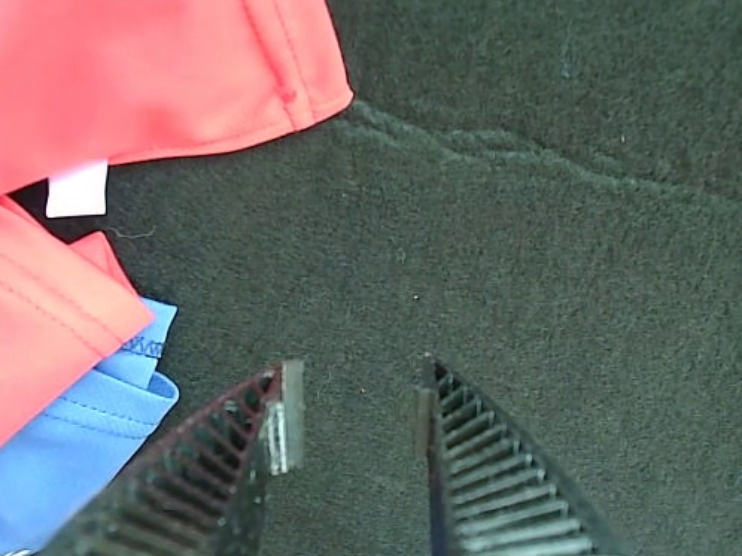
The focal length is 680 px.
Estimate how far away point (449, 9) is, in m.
0.191
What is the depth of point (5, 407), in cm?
18.0
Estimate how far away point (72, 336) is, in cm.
18.4
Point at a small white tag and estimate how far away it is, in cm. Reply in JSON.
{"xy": [76, 190], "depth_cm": 19.2}
